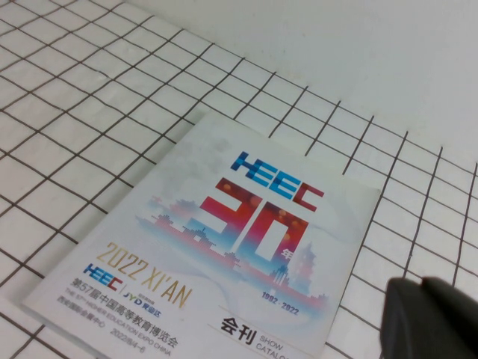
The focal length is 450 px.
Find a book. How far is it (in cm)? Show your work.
Position in the image: (225, 257)
Edges: (110, 213), (332, 318)
Span in the image = sqrt((332 - 110)^2 + (318 - 213)^2) = 246 px
Real span: about 22.1 cm
Distance from the camera = focal length * real span / span in the image = 450 * 22.1 / 246 = 40.4 cm
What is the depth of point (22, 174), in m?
0.439
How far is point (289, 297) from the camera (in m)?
0.402
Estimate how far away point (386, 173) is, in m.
0.563
